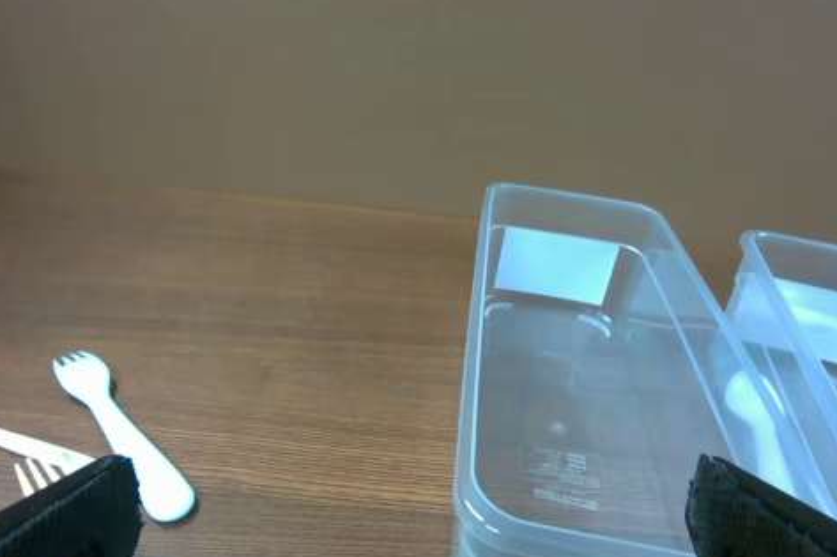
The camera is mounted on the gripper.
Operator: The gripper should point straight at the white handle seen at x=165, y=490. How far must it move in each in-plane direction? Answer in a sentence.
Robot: Before approaching the white handle seen at x=165, y=490, the arm must first move 12.4 centimetres left and 14.5 centimetres down.
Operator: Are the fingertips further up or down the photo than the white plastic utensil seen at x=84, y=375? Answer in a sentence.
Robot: In the photo, the fingertips appear further down.
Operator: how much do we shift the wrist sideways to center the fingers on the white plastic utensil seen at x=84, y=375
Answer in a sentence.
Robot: Lining my fingers up with the white plastic utensil seen at x=84, y=375 takes a sideways move of 20.2 centimetres left.
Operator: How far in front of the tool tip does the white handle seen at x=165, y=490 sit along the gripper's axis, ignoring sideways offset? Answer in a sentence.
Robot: To be level with the white handle seen at x=165, y=490, the gripper must still advance 13.6 centimetres.
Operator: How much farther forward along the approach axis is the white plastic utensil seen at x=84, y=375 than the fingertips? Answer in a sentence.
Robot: For the fingertips to be even with the white plastic utensil seen at x=84, y=375, the arm must advance 21.4 centimetres.
